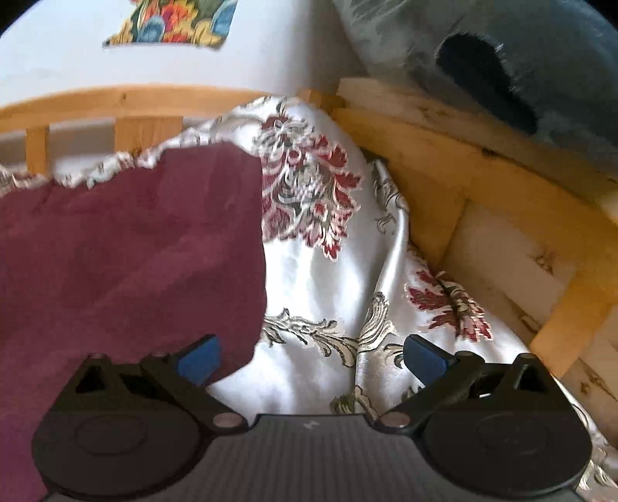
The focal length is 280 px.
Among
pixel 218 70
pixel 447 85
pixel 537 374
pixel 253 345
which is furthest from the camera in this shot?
pixel 218 70

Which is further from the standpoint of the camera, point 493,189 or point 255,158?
point 255,158

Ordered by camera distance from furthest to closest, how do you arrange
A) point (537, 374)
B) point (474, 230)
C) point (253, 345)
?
point (474, 230)
point (253, 345)
point (537, 374)

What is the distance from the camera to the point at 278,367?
17.1cm

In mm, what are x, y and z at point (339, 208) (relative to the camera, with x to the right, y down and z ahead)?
(27, -60, 283)

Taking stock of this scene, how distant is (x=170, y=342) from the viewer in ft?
0.568

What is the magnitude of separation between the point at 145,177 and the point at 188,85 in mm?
203

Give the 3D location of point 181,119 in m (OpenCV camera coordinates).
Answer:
(-0.214, -0.242, 0.388)

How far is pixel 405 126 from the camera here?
318mm

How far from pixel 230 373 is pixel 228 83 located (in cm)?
50.0

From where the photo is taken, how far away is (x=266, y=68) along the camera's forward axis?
447 mm

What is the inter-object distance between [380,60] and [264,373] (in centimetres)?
37.8

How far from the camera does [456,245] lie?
11.42 inches

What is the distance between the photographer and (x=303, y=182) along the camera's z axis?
0.280m

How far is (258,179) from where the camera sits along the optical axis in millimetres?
270

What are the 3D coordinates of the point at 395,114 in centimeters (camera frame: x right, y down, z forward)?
(11.8, -21.8, 35.4)

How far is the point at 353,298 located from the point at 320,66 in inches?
19.60

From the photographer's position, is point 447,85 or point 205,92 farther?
point 205,92

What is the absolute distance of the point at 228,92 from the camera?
39.6 cm

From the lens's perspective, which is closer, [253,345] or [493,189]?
[253,345]

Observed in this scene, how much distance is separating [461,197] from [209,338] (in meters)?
0.271

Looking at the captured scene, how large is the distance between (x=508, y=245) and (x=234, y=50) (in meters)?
0.534

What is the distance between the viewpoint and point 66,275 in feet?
0.602
